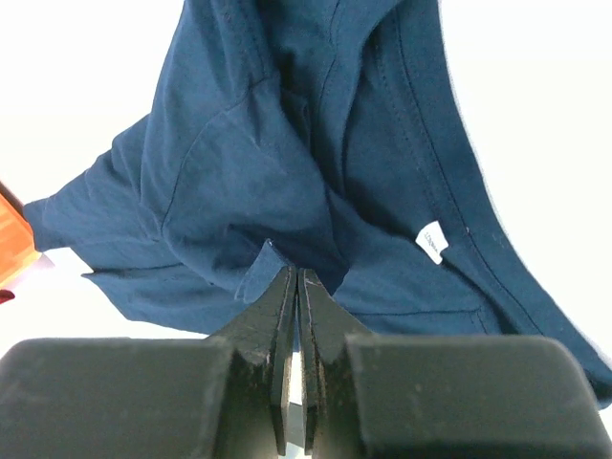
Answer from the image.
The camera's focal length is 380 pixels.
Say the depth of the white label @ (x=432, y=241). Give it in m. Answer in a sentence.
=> Seen from the camera, the white label @ (x=432, y=241) lies at a depth of 0.171 meters.
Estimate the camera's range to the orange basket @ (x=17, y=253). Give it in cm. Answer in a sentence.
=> From the lens, the orange basket @ (x=17, y=253) is about 59.9 centimeters away.
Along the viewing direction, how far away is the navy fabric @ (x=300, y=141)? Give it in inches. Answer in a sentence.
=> Measured from the camera, the navy fabric @ (x=300, y=141) is 6.4 inches away.
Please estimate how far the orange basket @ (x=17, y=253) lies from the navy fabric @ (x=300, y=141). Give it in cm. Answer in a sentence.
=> The distance from the orange basket @ (x=17, y=253) to the navy fabric @ (x=300, y=141) is 63.8 centimeters.
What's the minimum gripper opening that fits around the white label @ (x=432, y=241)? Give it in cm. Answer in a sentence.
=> From the image, the width of the white label @ (x=432, y=241) is estimated at 1.4 centimeters.
